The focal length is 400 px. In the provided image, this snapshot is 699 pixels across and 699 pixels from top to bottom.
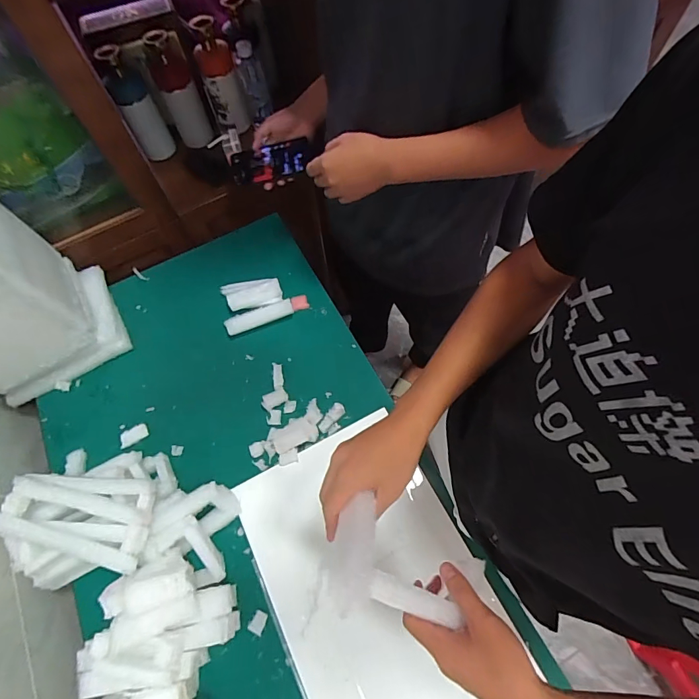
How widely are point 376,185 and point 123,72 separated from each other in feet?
1.85

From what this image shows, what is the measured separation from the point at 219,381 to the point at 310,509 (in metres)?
0.29

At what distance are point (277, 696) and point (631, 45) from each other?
0.87 metres

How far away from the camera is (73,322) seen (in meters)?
0.67

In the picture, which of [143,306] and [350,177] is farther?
[143,306]

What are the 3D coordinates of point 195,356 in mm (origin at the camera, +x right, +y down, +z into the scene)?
(-294, 13, 765)

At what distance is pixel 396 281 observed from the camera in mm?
810

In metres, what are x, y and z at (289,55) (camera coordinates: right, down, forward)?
(-0.119, -0.585, 0.799)

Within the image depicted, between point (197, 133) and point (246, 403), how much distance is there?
0.60 metres

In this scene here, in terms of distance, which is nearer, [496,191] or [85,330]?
[496,191]

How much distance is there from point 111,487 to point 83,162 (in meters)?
0.61

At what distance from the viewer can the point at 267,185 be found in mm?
766

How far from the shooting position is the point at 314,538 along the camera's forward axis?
0.64 metres

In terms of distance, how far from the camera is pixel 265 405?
2.369 feet

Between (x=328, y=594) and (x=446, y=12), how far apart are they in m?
0.74

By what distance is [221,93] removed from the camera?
829mm

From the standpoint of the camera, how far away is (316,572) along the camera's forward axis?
61.6 centimetres

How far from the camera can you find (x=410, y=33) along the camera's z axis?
0.43m

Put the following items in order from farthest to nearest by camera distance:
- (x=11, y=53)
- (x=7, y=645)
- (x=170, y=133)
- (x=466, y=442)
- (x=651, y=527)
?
1. (x=170, y=133)
2. (x=11, y=53)
3. (x=7, y=645)
4. (x=466, y=442)
5. (x=651, y=527)

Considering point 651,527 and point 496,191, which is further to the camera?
point 496,191

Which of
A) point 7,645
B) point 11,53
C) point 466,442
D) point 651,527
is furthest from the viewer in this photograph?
point 11,53

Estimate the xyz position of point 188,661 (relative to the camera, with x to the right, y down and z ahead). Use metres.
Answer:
(-0.204, 0.395, 0.508)

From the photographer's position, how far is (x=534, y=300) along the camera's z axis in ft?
1.33
